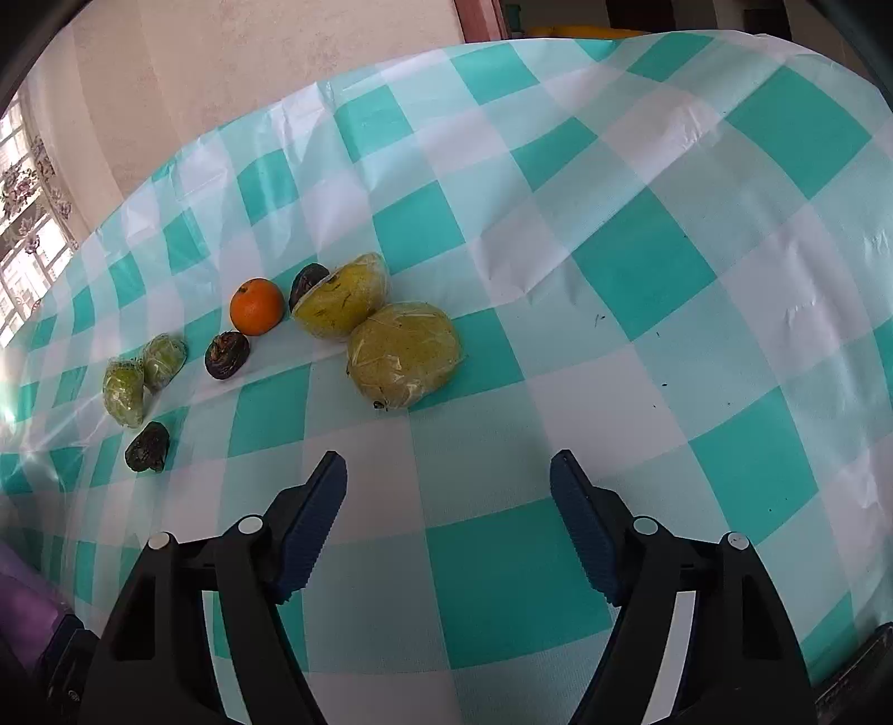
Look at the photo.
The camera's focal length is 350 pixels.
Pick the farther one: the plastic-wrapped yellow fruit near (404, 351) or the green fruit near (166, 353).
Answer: the green fruit
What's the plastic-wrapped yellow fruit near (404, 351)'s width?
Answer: 5.6 cm
